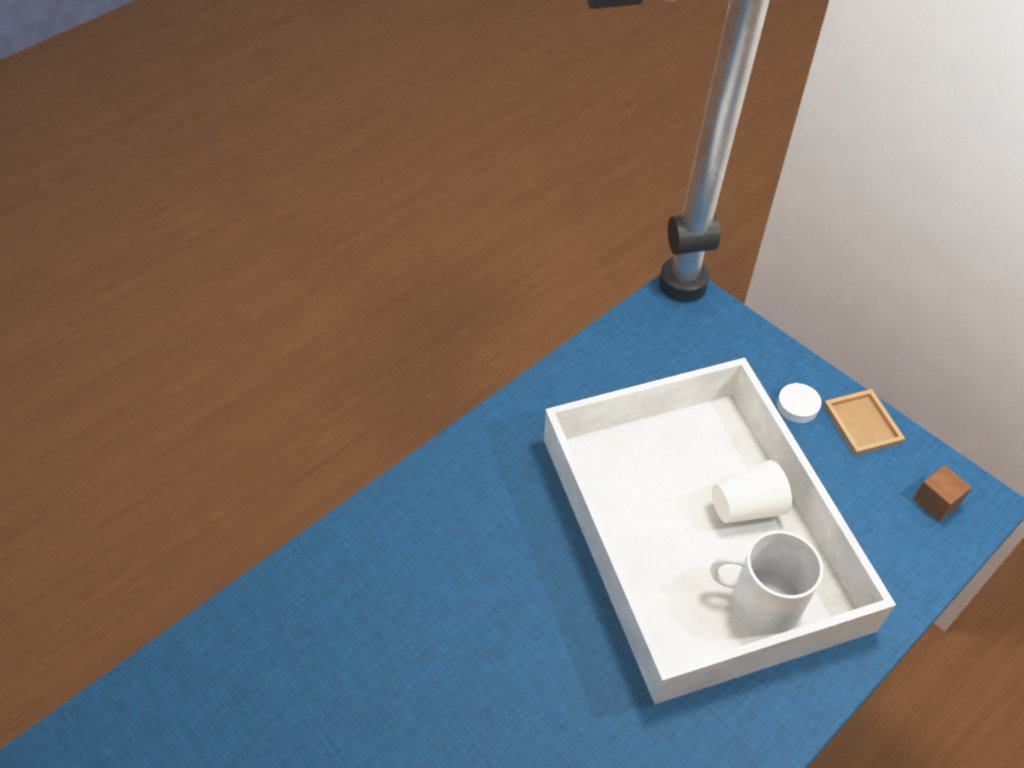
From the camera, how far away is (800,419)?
142.0 centimetres

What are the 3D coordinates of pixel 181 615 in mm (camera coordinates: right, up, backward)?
(-706, -494, -2104)

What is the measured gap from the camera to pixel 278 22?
11.517 feet

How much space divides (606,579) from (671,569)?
0.300ft

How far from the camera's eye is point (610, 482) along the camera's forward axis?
1.358 metres

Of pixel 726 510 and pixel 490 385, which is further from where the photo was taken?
pixel 490 385

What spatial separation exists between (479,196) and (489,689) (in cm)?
199.2

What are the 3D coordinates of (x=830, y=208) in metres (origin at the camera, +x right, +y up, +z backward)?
(0.549, 0.302, -1.698)

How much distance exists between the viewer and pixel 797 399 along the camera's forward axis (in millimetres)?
1431

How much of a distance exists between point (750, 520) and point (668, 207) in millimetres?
1750

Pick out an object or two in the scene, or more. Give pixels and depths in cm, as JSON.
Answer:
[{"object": "cube", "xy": [942, 493], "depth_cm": 130.1}, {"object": "mug", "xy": [777, 572], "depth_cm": 126.8}]

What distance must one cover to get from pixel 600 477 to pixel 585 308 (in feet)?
4.413

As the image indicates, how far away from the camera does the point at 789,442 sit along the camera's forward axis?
131.4 centimetres

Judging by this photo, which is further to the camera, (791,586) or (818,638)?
(791,586)

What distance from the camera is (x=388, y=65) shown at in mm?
3353

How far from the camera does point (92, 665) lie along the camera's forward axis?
2.034 meters

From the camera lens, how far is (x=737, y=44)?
1204 millimetres
